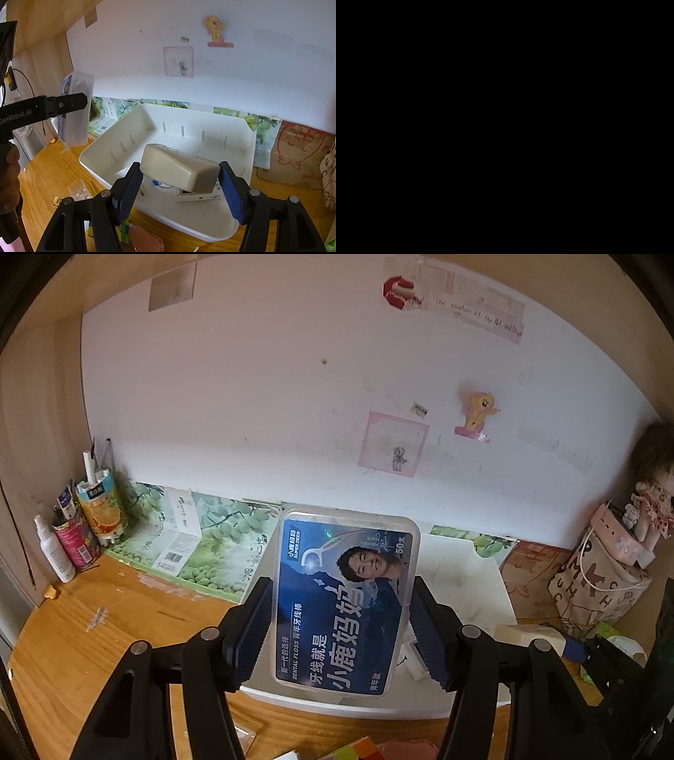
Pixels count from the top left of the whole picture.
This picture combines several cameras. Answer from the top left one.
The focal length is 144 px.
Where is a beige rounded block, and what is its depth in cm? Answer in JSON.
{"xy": [172, 163], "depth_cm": 9.2}
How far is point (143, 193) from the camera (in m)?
0.261
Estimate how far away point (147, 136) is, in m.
0.417
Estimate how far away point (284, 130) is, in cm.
25.6
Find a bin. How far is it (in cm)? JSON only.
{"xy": [193, 128], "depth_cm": 36.7}
